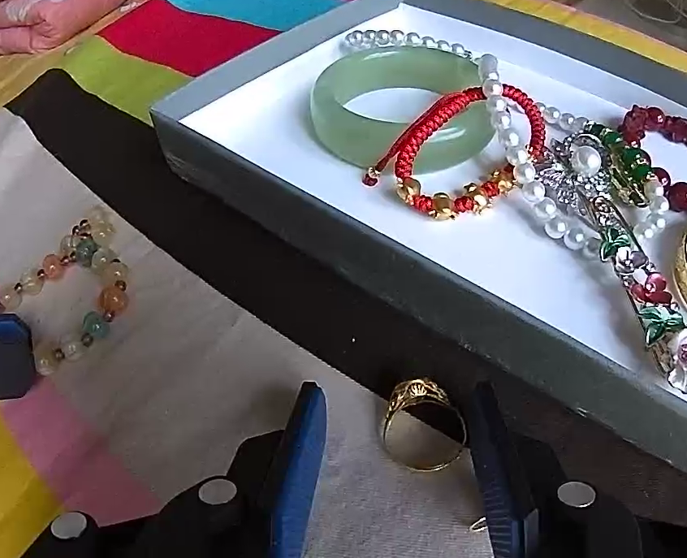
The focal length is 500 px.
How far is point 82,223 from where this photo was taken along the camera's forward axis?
0.618ft

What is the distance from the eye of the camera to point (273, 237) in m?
0.17

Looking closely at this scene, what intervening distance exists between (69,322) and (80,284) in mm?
17

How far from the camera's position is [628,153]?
0.17 metres

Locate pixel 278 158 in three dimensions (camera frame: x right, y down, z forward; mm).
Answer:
(-27, -48, 198)

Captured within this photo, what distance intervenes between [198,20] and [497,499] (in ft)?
1.18

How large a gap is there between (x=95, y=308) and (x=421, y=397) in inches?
4.54

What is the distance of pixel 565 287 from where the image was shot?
0.15 m

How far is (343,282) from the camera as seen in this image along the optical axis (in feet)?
0.52

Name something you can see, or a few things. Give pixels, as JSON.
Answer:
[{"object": "jade bangle", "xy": [401, 107]}, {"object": "gold ring", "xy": [423, 424]}]

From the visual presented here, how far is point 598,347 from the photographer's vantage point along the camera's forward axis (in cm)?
13.3

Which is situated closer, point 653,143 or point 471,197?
point 471,197

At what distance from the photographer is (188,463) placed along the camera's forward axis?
0.412ft

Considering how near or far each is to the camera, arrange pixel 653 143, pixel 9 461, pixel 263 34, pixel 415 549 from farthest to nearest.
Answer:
pixel 263 34 → pixel 653 143 → pixel 9 461 → pixel 415 549

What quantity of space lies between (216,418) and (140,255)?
2.94 inches

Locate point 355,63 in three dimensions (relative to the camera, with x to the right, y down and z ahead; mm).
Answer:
(4, -96, 209)

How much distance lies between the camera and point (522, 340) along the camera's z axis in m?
0.12

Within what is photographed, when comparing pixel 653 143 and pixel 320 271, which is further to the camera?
pixel 653 143
